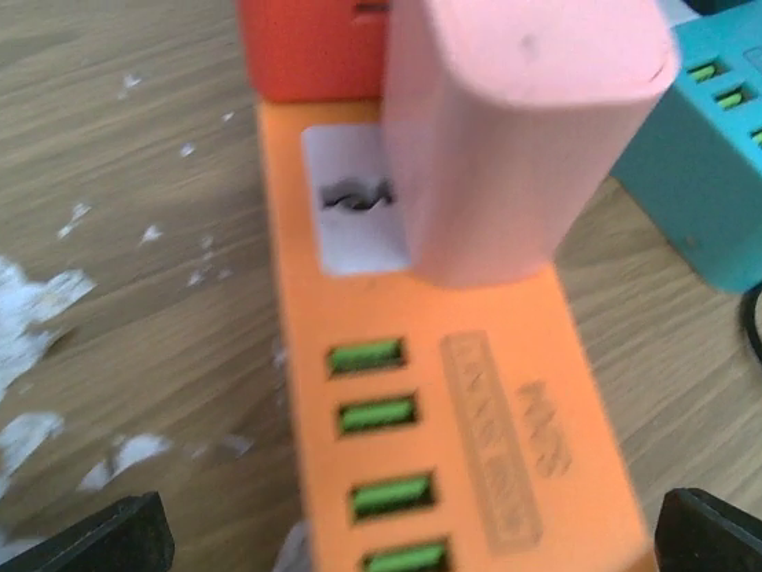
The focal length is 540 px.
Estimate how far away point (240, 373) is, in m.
0.113
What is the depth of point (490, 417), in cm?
8.3
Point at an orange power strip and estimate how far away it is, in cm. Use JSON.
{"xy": [476, 523], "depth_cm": 7.6}
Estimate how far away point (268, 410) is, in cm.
11.1
